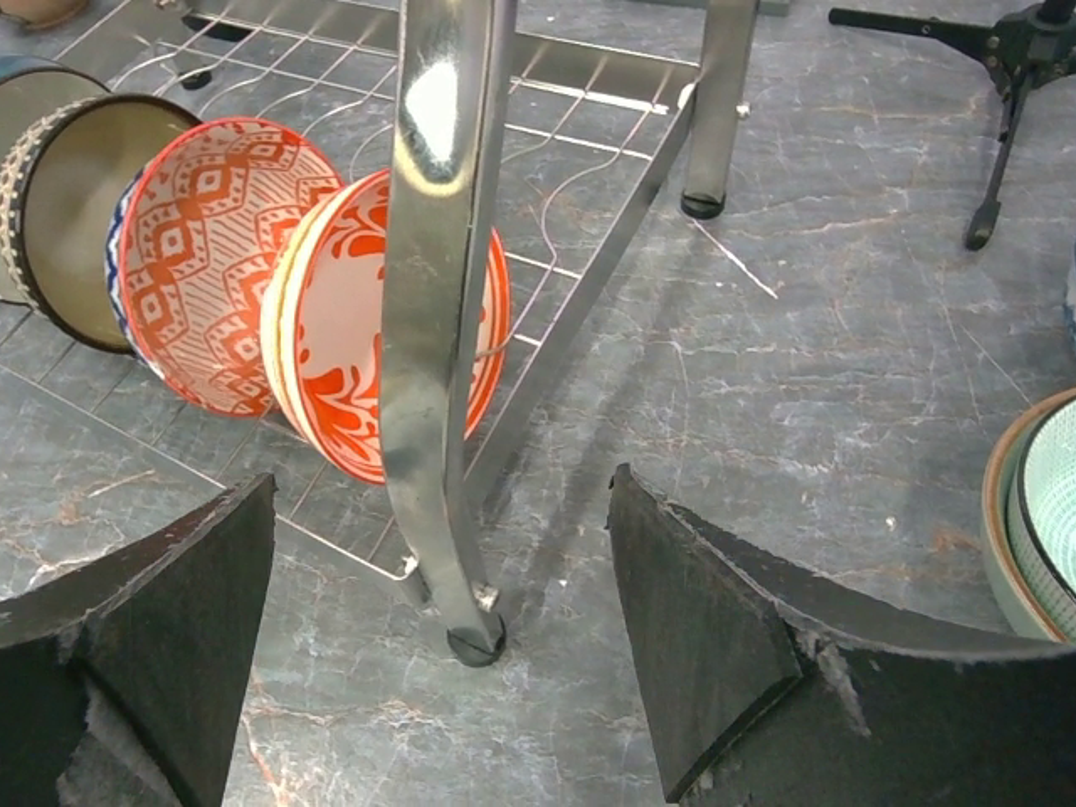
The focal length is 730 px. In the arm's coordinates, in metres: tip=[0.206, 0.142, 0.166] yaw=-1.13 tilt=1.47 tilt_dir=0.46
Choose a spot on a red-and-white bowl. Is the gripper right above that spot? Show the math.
Red-and-white bowl: at (343, 320)
Spot straight below the gripper: (507, 672)
Gap right in the picture: about -0.040 m
Gap up in the picture: about 0.086 m
Picture right, in the arm's axes = (cos(yaw), sin(yaw)) = (cos(-1.13), sin(-1.13)) = (0.427, -0.904)
Picture up, in the arm's axes = (-sin(yaw), cos(yaw)) = (0.904, 0.427)
Move = gap right * picture right + gap up * picture up = -0.040 * (0.427, -0.904) + 0.086 * (0.904, 0.427) = (0.061, 0.073) m
New position = tip + move = (0.206, 0.142) + (0.061, 0.073) = (0.267, 0.215) m
Distance to move = sqrt(0.061^2 + 0.073^2) = 0.095 m
Lined up (within 0.02 m)? 0.095 >= 0.02, so no
